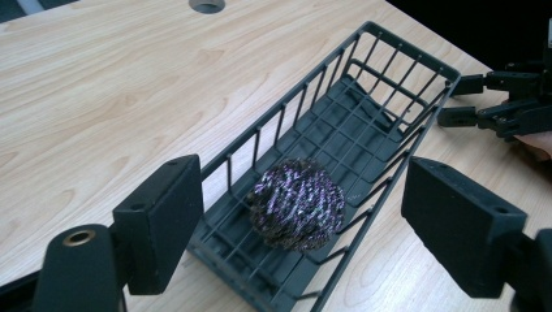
Question: Work out how far the surface at (457, 250) is from the surface at (537, 135). [centimeters]
Answer: around 30.8 cm

Question: Find the round metal scouring ball and give the pixel. (Use 'not visible' if it's out of view.)
Answer: (297, 203)

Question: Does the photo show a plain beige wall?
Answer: no

Question: Give me the range from the camera to the surface at (345, 59). [centimeters]
Answer: around 37.5 cm

